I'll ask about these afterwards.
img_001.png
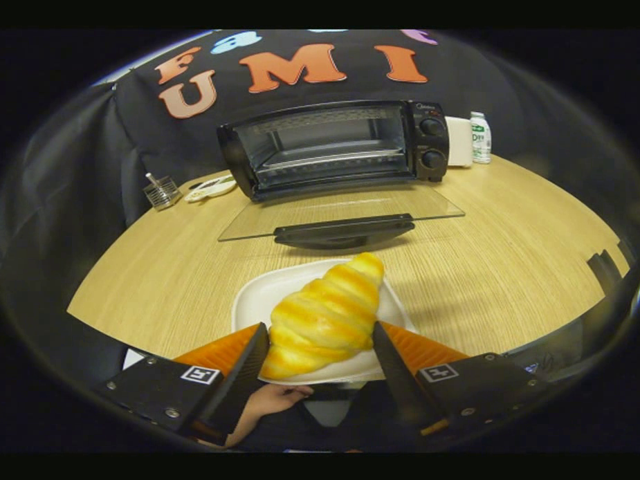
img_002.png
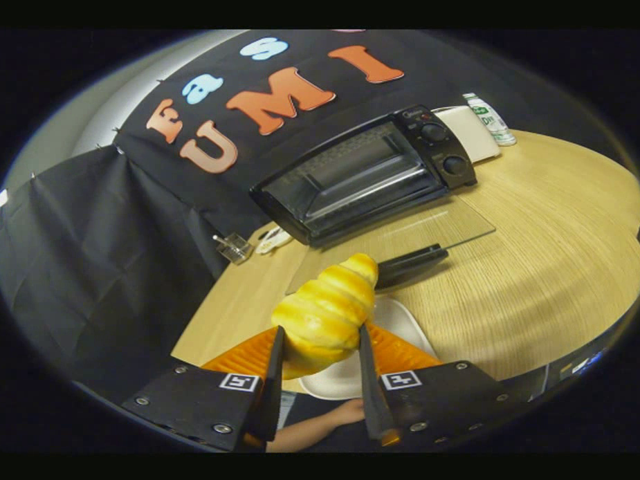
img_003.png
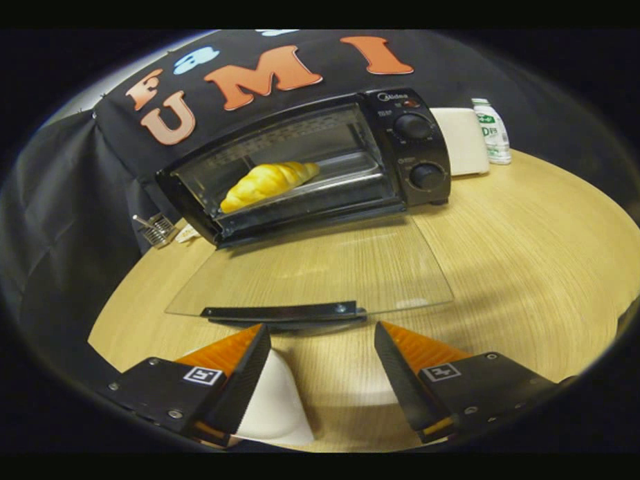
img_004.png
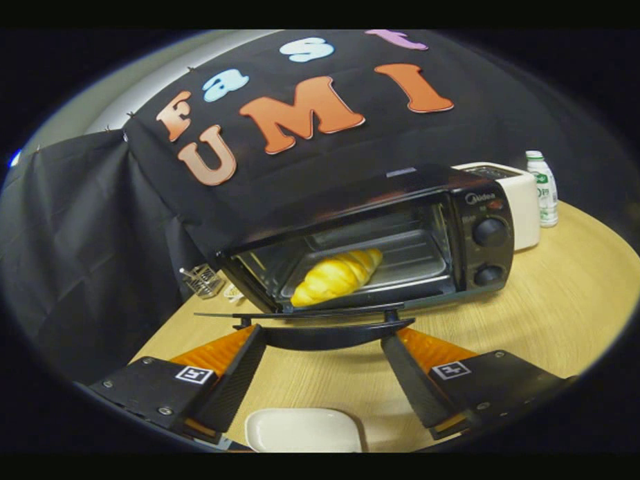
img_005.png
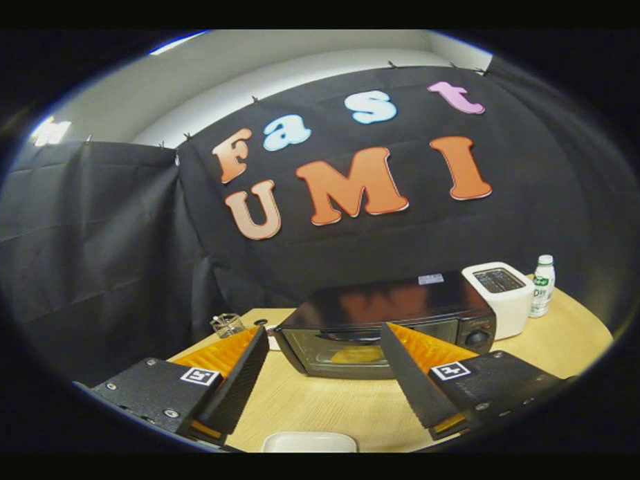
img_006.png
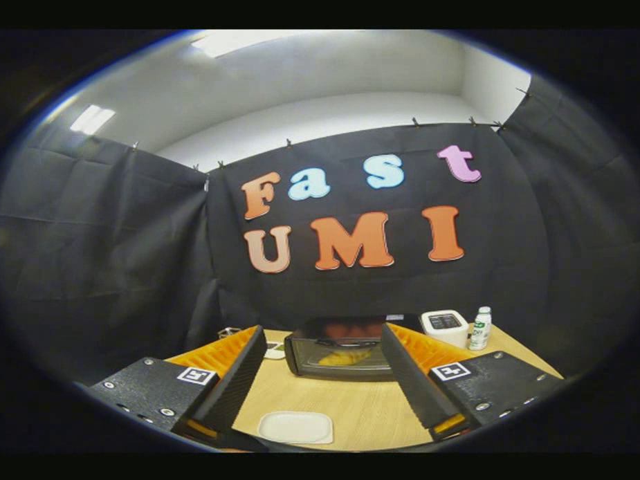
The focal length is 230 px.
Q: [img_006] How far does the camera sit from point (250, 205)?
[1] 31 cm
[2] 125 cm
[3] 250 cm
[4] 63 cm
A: [2]
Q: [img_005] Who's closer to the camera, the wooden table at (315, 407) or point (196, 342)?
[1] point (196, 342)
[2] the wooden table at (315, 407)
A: [2]
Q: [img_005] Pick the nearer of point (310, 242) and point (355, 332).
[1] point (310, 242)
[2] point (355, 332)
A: [2]
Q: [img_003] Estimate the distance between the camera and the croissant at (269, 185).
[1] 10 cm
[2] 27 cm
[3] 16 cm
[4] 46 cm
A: [2]
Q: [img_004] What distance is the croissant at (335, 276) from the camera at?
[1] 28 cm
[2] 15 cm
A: [1]
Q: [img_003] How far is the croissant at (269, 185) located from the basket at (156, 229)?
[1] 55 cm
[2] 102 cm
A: [1]
